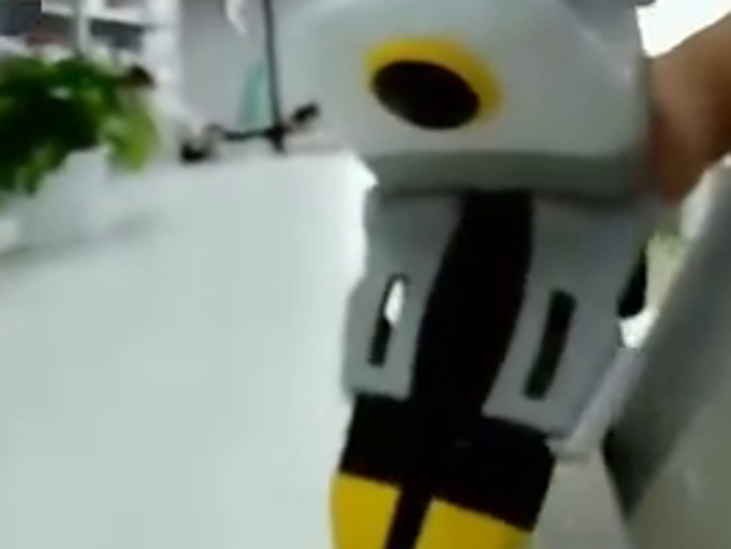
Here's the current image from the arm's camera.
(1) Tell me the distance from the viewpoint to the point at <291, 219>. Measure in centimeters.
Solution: Around 76cm.
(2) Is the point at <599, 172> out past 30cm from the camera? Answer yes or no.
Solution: No
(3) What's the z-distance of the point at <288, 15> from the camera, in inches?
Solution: It's 199in away.
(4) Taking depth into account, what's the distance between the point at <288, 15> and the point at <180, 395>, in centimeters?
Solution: The distance is about 540cm.
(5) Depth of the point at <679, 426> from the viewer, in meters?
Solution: Approximately 0.22m.
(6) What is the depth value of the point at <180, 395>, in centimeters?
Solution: Around 29cm.
